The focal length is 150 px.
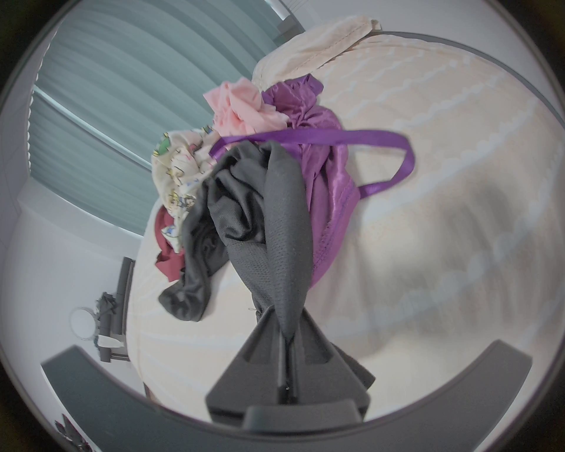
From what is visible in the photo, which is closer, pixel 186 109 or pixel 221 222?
pixel 221 222

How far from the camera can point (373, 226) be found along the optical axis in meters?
0.111

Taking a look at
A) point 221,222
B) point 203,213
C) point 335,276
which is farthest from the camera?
point 203,213

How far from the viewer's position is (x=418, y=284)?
7.7 cm

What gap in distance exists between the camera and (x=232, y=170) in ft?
0.542

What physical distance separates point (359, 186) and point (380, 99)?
0.158 metres

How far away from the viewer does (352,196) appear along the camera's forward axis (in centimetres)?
11.5

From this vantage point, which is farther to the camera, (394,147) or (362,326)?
(394,147)

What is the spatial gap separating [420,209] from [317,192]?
3.41 inches

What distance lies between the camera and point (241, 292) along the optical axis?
0.170 meters

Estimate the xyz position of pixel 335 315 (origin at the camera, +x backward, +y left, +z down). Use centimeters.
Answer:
(-10.3, -4.1, 6.8)

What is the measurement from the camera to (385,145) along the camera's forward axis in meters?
0.119

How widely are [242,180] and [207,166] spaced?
10.5cm

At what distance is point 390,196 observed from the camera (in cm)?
10.9

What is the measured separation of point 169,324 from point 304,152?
1.427 ft

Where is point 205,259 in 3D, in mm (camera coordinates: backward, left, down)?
(-190, 102, 45)

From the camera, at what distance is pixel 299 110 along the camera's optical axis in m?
0.207

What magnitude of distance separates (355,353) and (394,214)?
0.109 meters

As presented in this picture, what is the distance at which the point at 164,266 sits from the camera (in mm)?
251

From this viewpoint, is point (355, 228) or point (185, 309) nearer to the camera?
point (355, 228)

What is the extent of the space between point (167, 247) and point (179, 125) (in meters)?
1.385

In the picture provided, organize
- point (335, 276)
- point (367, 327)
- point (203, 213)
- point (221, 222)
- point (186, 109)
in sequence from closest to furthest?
point (367, 327)
point (335, 276)
point (221, 222)
point (203, 213)
point (186, 109)

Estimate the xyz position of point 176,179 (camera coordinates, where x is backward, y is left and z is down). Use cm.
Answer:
(-19.7, 16.0, -7.1)
